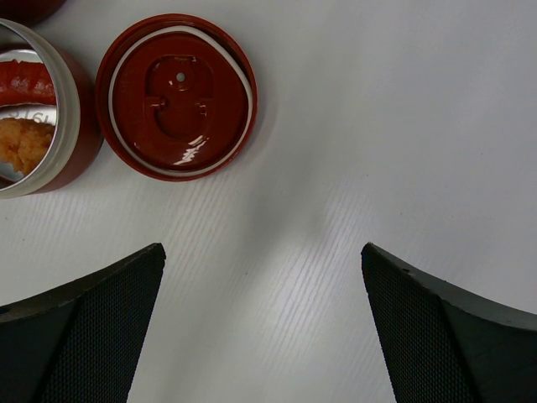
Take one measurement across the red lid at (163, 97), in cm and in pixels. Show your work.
True size ≈ 11.5 cm
Opposite edges: (96, 97), (256, 97)
Size in the image = 256 - 96 = 160 px
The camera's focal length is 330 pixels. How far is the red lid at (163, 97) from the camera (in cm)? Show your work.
Distance = focal length · true size / size in the image = 330 · 11.5 / 160 = 23.7 cm
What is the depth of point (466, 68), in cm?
24.1
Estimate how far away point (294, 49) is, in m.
0.244
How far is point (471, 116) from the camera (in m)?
0.244
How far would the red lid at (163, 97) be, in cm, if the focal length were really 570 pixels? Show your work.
Distance = focal length · true size / size in the image = 570 · 11.5 / 160 = 41.0 cm
